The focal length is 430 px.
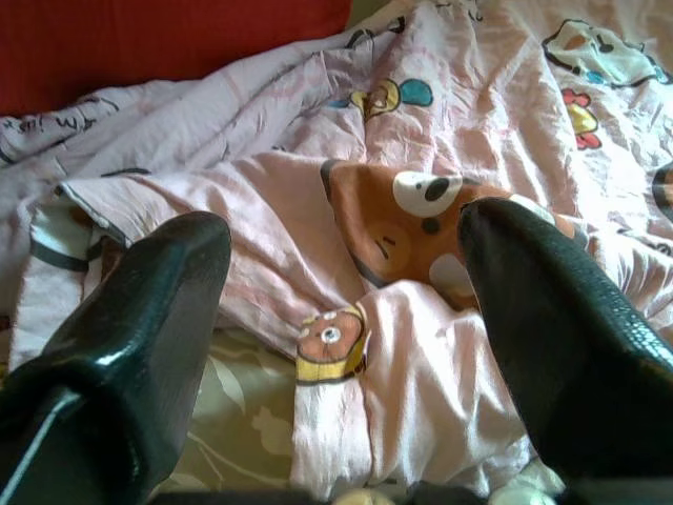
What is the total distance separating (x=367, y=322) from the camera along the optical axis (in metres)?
0.290

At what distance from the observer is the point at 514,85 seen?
0.583 metres

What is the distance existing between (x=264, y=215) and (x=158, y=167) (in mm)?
117

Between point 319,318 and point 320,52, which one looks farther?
point 320,52

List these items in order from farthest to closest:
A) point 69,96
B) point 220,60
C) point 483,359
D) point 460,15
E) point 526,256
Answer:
point 460,15, point 220,60, point 69,96, point 483,359, point 526,256

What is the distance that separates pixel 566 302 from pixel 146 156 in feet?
1.316

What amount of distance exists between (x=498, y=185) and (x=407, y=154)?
10.8cm

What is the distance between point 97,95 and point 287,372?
33.5 cm

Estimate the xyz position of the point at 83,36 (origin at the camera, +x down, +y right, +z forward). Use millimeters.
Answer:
(-192, -223, 378)

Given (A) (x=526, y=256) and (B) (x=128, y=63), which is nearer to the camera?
(A) (x=526, y=256)

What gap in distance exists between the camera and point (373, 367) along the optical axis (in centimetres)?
26.5

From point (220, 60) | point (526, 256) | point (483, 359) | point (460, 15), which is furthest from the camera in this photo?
point (460, 15)

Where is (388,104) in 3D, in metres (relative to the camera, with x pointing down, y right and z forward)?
(-0.181, 0.072, 0.526)

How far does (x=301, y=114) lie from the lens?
1.708 feet

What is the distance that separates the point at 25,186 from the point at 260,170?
20.2 cm

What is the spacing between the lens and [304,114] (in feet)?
1.712

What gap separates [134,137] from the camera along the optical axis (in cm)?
39.6

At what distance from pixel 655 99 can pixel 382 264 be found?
54.3 cm

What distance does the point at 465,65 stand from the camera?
1.997 feet

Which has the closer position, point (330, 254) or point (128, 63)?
point (330, 254)

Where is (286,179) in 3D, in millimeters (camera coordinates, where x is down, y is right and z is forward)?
(-63, -41, 382)

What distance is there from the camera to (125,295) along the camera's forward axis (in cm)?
6.2

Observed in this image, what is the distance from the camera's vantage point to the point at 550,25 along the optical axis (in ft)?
2.332
